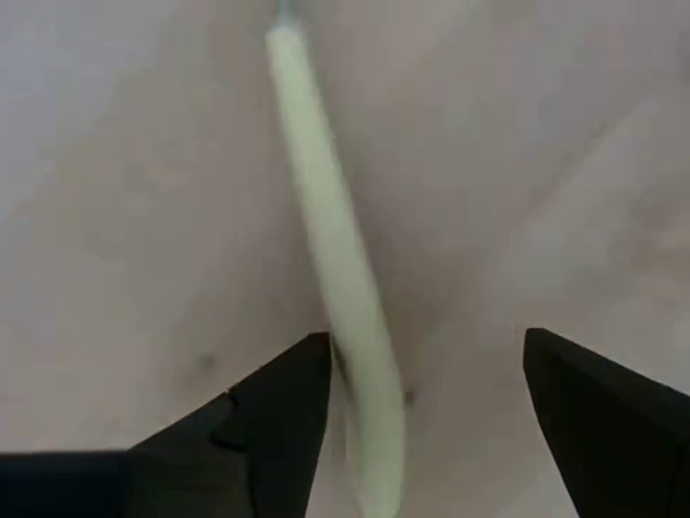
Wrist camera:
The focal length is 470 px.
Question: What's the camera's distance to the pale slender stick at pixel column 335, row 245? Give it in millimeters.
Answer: 109 mm

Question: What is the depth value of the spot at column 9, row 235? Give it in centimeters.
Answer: 11.1 cm

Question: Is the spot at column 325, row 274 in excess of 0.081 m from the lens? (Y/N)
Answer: Y

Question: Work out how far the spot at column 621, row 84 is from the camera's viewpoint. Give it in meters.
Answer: 0.109 m

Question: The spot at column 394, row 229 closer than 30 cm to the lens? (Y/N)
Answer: Y

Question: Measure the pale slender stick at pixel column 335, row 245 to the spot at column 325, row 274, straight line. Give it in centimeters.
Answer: 0.7 cm

